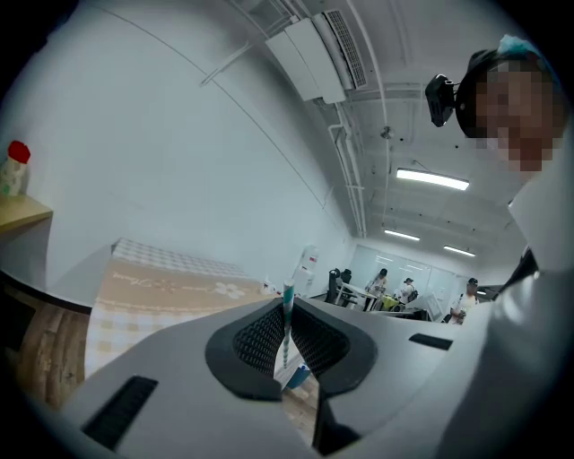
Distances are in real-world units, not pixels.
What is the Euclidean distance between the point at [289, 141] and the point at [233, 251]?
Close to 1.216 m.
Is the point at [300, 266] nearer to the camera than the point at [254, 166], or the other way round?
Pretty sure it's the point at [254, 166].
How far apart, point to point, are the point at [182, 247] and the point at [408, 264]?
The distance is about 5.182 m.
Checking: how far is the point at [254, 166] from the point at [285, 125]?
It's about 0.583 m.
